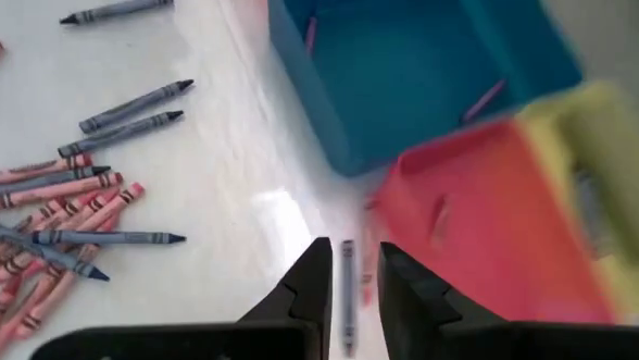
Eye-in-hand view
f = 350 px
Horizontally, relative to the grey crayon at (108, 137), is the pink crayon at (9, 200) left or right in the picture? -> Left.
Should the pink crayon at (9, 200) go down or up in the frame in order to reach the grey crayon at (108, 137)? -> Up.
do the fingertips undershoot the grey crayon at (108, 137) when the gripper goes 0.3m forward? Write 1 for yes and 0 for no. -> 0
